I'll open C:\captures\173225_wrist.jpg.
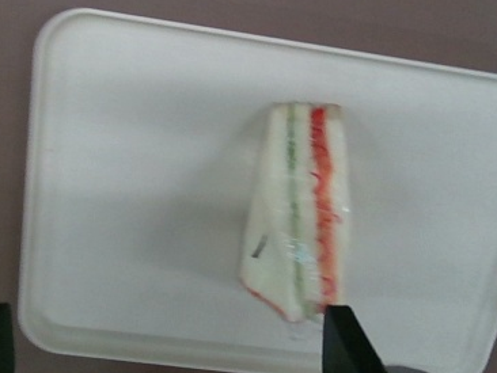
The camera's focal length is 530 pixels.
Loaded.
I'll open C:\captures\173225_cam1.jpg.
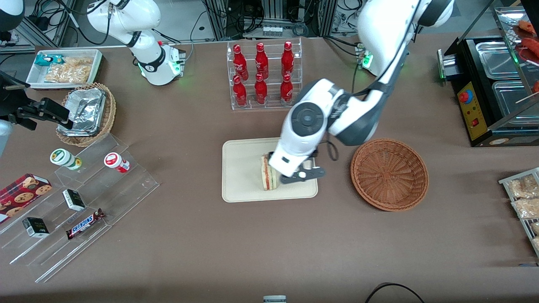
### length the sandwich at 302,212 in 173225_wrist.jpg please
Approx. 14.2 cm.

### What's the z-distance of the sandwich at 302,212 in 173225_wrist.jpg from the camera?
Approx. 31.2 cm.

